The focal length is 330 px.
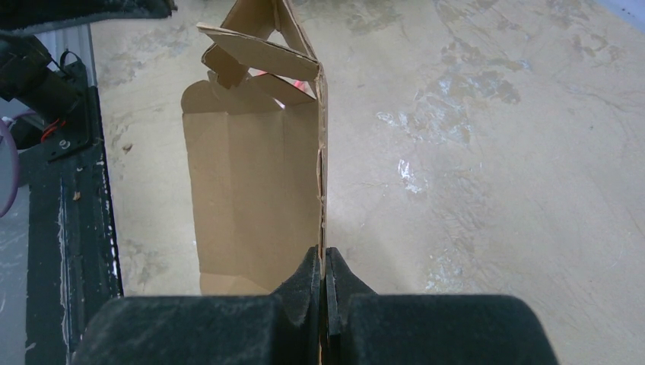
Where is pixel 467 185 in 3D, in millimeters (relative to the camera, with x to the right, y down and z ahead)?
(153, -1, 361)

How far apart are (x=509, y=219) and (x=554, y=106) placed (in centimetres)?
15.8

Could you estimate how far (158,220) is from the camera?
414 mm

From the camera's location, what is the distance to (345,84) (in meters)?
0.456

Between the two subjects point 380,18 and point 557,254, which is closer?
point 557,254

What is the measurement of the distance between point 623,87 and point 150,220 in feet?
1.938

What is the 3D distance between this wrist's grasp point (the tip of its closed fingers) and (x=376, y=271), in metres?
0.207

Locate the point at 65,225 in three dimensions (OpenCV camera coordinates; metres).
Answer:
(-0.348, 0.052, 0.431)

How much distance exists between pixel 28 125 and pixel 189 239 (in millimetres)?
375

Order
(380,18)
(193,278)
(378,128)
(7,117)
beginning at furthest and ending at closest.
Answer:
(7,117) → (380,18) → (378,128) → (193,278)

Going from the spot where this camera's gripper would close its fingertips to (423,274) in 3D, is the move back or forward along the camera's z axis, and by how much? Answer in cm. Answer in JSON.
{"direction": "forward", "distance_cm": 18.4}

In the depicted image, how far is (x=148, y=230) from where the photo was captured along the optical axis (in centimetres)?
41.1

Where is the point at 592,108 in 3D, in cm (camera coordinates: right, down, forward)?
(30.3, -8.9, 37.4)

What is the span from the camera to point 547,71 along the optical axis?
1.334 feet

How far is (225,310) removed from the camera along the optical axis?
34 millimetres

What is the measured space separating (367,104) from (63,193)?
1.436 feet

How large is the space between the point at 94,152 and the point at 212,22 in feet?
0.954

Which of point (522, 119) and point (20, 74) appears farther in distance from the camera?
point (20, 74)

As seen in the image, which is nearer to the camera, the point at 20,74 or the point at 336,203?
the point at 336,203

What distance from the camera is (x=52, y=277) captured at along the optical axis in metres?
0.398

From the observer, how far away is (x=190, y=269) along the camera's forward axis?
0.378m

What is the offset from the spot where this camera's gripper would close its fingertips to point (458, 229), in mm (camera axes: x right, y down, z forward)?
(138, 9, 197)

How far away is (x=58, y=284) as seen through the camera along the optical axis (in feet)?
1.288

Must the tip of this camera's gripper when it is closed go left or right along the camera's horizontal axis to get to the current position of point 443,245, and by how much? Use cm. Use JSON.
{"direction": "right", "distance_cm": 12.0}

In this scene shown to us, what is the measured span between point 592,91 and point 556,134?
0.253 ft

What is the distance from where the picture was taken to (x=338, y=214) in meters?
0.375

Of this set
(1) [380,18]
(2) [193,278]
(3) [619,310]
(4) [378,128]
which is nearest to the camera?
(3) [619,310]
